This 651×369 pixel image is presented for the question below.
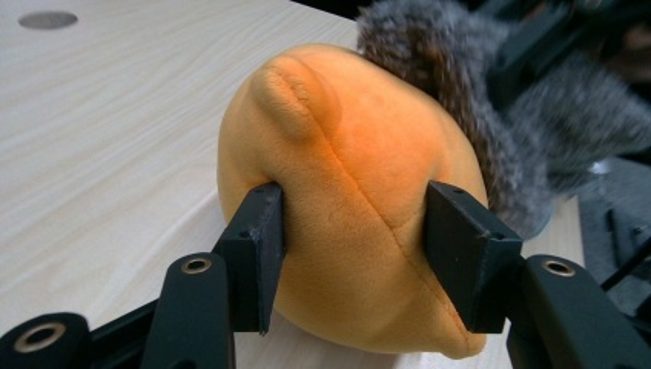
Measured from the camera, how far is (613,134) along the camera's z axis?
14.5cm

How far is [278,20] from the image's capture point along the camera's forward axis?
1.363ft

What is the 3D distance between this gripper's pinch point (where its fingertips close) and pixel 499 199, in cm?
6.6

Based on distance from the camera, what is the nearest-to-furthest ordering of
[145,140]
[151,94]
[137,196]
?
[137,196] → [145,140] → [151,94]

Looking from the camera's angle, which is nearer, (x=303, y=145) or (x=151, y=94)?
(x=303, y=145)

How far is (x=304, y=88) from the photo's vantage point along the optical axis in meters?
0.085

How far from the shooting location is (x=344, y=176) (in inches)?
3.47

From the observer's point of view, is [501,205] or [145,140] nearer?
[501,205]

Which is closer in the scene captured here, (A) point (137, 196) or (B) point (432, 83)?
(B) point (432, 83)

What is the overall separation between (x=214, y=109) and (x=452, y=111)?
0.208 meters

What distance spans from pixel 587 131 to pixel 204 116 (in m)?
0.244

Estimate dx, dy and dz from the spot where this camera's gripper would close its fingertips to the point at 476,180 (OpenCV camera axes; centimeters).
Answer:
(4.2, -0.9, 0.0)

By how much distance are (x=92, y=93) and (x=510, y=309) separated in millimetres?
317

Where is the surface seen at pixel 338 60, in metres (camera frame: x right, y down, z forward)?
(0.004, -0.036, 0.096)

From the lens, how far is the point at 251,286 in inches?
2.77

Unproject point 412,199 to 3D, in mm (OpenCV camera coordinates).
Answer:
(24, 4, 92)

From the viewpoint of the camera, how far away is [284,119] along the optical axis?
8.6 cm

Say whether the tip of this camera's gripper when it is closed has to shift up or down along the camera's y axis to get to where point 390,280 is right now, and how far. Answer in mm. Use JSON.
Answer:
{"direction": "down", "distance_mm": 19}

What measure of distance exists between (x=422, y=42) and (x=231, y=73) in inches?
9.43

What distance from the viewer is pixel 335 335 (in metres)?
0.102

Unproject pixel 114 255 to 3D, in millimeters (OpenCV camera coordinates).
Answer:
(-111, 37, 173)

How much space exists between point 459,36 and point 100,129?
24.2 centimetres

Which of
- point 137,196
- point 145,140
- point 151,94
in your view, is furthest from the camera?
point 151,94

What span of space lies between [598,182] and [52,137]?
1789 mm

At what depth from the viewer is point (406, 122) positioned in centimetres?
9.4

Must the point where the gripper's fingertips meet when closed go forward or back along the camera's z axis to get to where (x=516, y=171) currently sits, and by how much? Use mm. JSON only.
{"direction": "forward", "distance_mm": 20}

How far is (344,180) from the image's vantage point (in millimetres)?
88
